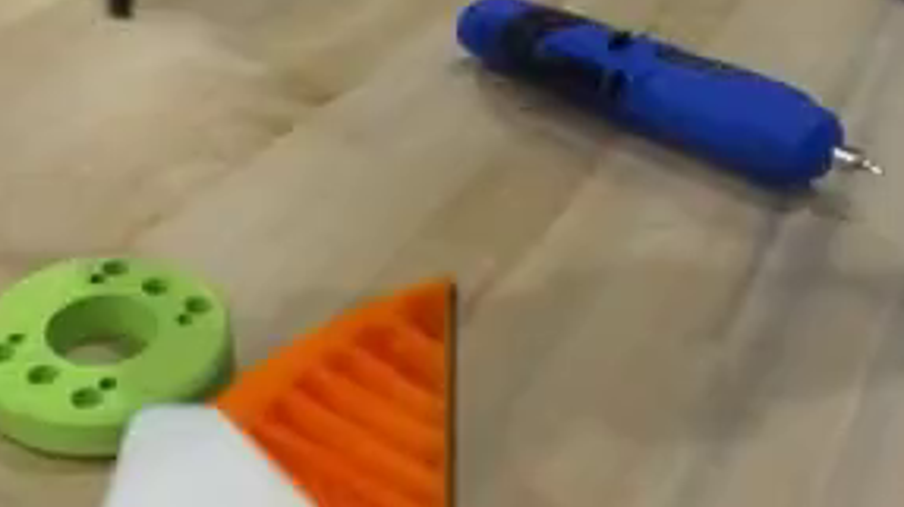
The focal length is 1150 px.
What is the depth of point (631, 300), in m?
0.472
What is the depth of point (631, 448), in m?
0.405
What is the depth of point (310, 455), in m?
0.179
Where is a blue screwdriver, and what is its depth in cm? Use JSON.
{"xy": [650, 77], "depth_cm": 55.3}
